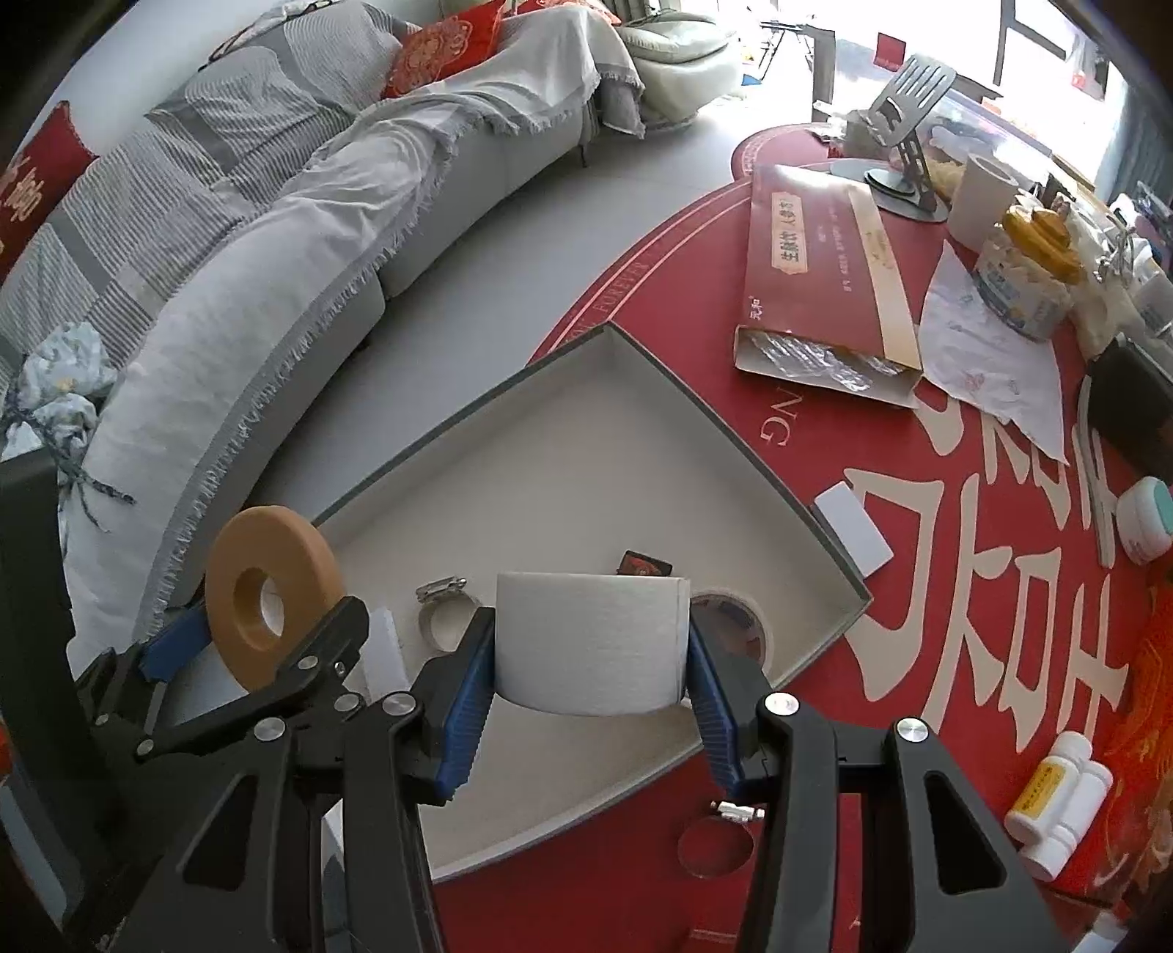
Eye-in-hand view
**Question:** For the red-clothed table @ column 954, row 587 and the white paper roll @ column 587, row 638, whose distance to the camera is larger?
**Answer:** The red-clothed table.

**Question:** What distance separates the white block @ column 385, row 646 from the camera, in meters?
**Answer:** 0.216m.

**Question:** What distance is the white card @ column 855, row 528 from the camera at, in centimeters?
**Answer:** 20.2cm.

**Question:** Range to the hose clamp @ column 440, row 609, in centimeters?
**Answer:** 22.3cm.

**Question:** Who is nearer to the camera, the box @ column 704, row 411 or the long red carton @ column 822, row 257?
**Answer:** The box.

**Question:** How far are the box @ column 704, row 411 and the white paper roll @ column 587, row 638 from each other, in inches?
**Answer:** 6.1in.

